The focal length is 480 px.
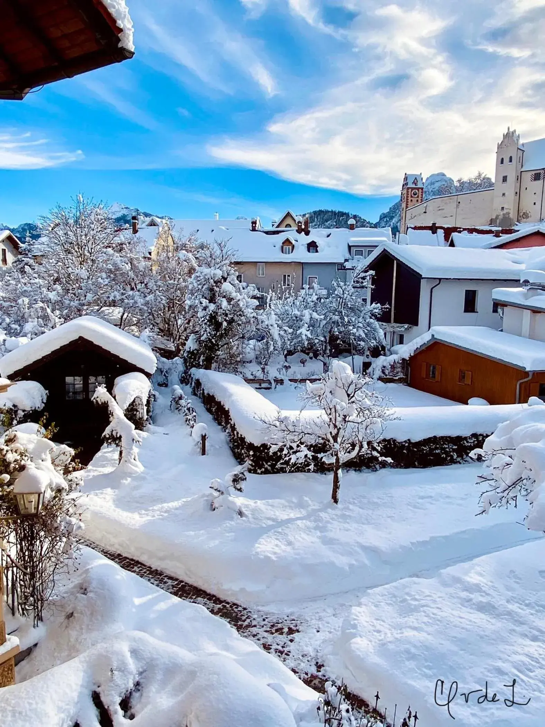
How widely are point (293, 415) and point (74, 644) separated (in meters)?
7.97

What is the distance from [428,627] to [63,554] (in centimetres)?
555

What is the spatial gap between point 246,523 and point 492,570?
484 centimetres

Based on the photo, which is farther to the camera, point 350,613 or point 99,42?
point 350,613

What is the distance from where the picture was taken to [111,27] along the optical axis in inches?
130

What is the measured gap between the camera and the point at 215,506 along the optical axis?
10.8 meters

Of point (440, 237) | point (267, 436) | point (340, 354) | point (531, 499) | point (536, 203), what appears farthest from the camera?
point (536, 203)

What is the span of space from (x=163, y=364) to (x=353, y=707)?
1798 centimetres

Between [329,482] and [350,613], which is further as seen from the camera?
[329,482]

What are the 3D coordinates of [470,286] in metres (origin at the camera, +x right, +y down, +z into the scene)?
(10.70, -4.15, 26.20)

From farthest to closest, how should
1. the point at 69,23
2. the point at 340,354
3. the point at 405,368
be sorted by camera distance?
the point at 340,354 → the point at 405,368 → the point at 69,23

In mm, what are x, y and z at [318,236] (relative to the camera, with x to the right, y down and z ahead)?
(4358, -11997, 45625)

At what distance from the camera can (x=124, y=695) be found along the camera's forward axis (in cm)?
440

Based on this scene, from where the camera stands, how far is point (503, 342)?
1947 centimetres

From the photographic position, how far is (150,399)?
18.0m

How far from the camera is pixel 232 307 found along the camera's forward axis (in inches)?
854

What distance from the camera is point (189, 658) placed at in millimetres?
4777

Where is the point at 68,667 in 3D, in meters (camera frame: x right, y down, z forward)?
(-1.91, 2.85, 4.53)

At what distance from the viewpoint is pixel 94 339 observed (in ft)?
52.1

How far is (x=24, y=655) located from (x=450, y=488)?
10.0 metres

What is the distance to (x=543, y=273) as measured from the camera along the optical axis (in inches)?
813

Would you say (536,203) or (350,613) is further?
(536,203)

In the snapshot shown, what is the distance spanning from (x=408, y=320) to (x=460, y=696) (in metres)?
23.4
